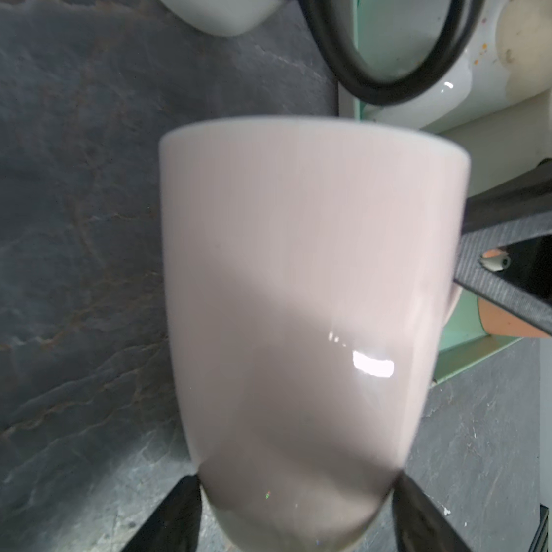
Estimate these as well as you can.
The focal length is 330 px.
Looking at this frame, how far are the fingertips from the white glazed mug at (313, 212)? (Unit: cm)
~7.4 centimeters.
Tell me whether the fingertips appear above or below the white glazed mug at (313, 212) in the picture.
Below.
